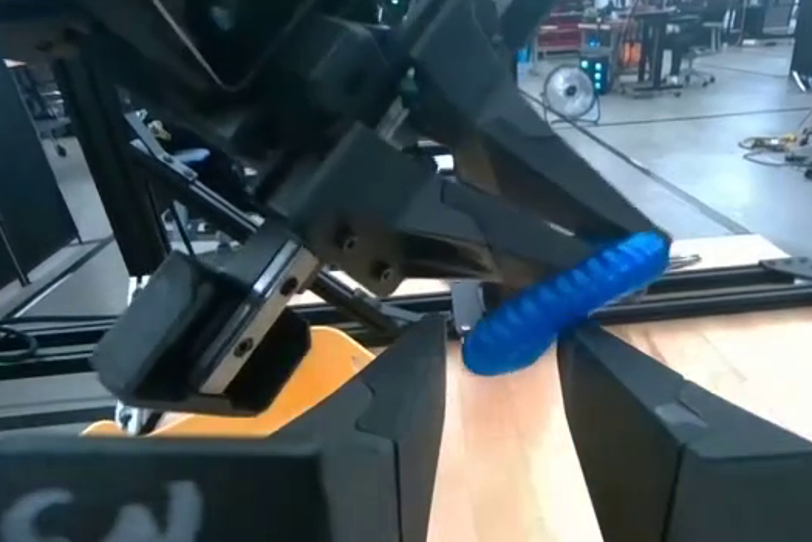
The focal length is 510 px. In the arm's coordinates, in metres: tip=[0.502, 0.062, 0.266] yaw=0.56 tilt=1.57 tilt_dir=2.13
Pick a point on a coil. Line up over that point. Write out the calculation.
Coil: pixel (565, 301)
Going straight down, the gripper lands at: (499, 349)
Gap right in the picture ≈ 0.013 m
Gap up in the picture ≈ -0.004 m
Picture right, in the arm's axes = (cos(yaw), sin(yaw)) = (cos(0.56), sin(0.56)) = (0.847, 0.531)
Picture up, in the arm's axes = (-sin(yaw), cos(yaw)) = (-0.531, 0.847)
Move = gap right × picture right + gap up × picture up = 0.013 × (0.847, 0.531) + (-0.004) × (-0.531, 0.847) = (0.013, 0.004) m
New position = tip + move = (0.502, 0.062) + (0.013, 0.004) = (0.515, 0.066) m
Distance to move = √(0.013² + 0.004²) = 0.014 m
Lined up already (within 0.02 m)? 0.014 < 0.02, so yes
